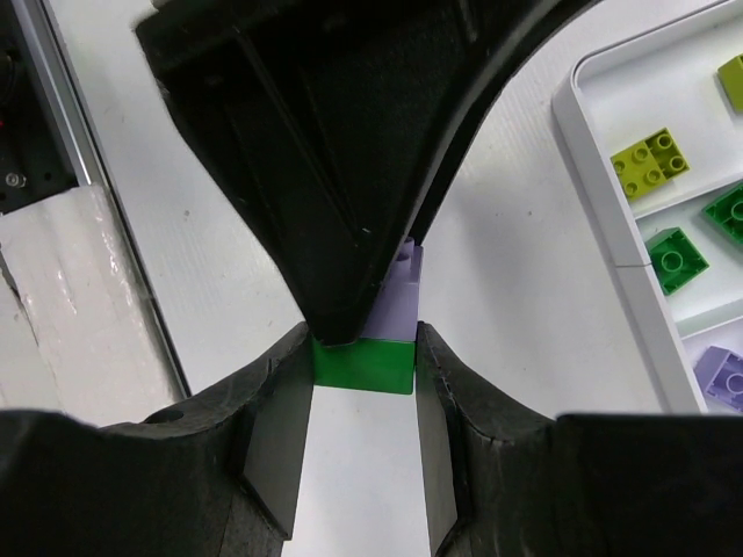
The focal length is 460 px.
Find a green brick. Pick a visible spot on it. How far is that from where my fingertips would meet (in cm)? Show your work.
Where the fingertips would meet: at (364, 332), depth ~ 14.9 cm
Green brick: at (677, 260), depth ~ 28.9 cm
Forward = object depth - fingertip depth = 28.9 - 14.9 = 14.0 cm
Right of the fingertips ~ 19.5 cm
Down from the fingertips ~ -2.8 cm
Total distance = sqrt(forward**2 + right**2 + down**2) = sqrt(14.0**2 + 19.5**2 + (-2.8)**2) = 24.2 cm
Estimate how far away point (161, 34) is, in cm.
8.8
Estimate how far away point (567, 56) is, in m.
0.32
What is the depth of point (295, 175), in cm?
10.5
